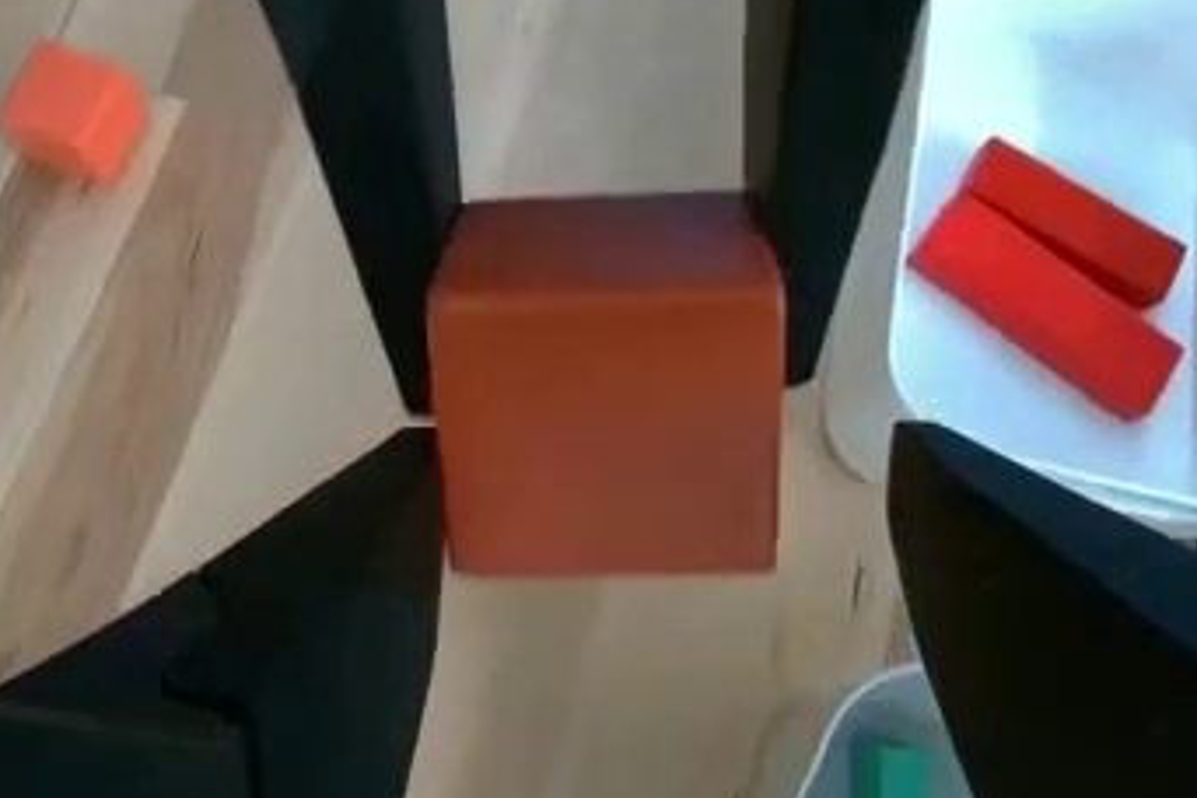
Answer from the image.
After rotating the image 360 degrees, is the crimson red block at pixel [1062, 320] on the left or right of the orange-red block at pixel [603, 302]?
right

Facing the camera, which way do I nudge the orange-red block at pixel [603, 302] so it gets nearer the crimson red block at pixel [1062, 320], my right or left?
left

